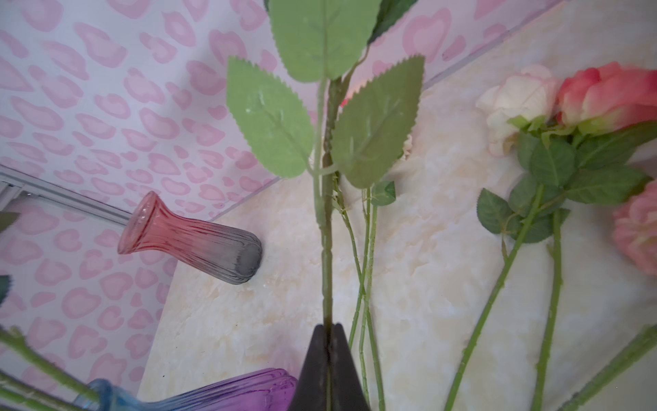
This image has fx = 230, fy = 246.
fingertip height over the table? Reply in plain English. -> The drop is 8.2 inches.
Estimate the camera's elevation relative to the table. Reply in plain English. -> The camera is at 11.5 inches.
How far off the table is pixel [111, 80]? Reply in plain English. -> Its height is 13.0 inches.
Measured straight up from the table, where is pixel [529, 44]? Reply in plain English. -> Its height is 0.0 inches.
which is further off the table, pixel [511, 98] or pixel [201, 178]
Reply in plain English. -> Pixel [201, 178] is higher.
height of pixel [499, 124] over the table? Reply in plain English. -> Its height is 1.4 inches.
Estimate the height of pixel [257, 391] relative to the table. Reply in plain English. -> It's 2.3 inches up.
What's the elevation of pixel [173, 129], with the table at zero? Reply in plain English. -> Its height is 8.5 inches.
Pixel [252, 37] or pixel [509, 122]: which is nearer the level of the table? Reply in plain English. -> It's pixel [509, 122].
